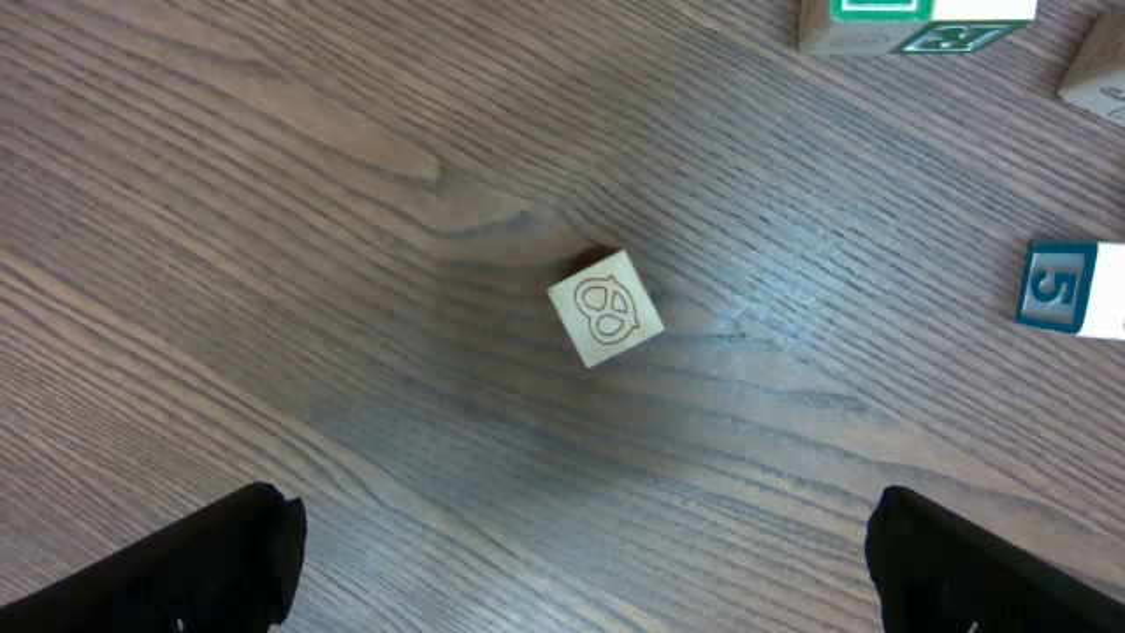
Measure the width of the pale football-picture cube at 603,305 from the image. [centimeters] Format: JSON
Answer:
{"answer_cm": 2.9}
